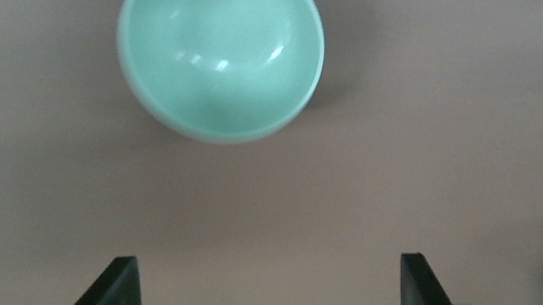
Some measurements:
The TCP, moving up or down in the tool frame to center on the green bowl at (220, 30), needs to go nine centimetres up.
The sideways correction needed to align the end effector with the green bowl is five centimetres left.
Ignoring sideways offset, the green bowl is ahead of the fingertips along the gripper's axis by eighteen centimetres.
